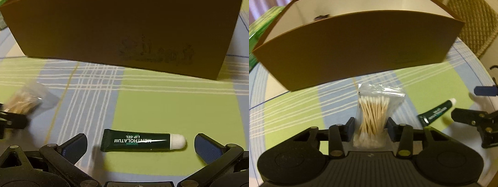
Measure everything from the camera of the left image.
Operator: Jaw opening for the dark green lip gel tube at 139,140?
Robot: Roughly 0.018 metres.
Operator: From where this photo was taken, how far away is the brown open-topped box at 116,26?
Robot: Roughly 0.180 metres.
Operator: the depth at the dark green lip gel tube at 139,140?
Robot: Roughly 0.157 metres.
